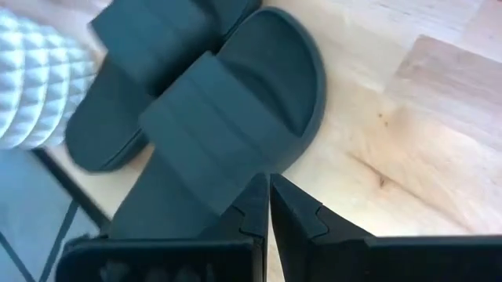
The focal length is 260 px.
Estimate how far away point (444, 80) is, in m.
0.156
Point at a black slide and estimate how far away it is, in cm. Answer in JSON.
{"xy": [230, 124], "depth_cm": 15.5}
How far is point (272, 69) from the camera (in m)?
0.176
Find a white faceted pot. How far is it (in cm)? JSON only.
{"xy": [48, 70], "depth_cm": 23.0}
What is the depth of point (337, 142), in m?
0.181
